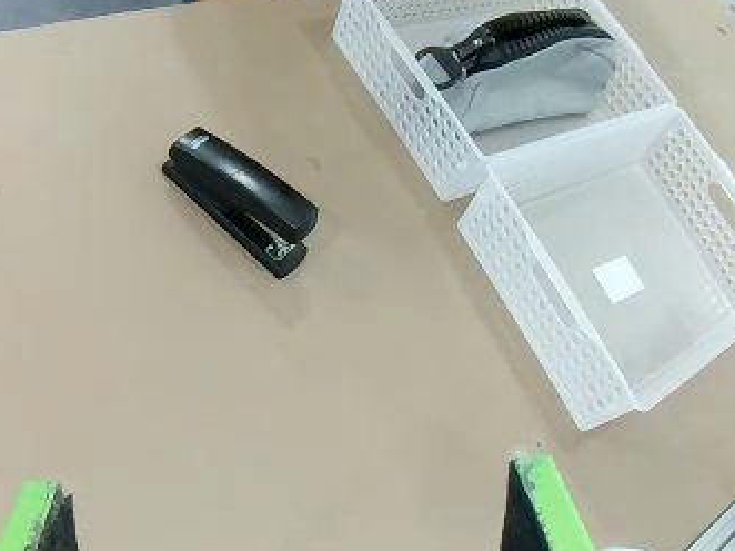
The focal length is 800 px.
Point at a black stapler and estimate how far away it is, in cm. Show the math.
Location: (240, 203)
Edge pixels: (218, 224), (267, 169)
Apparent size = √((267 - 218)² + (224 - 169)²) = 74 px
Actual size ≈ 5.4 cm
Depth = focal length · actual size / apparent size = 800 · 5.4 / 74 = 58.4 cm
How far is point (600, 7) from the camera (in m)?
0.728
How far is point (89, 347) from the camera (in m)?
0.495
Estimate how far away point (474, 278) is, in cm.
61.1
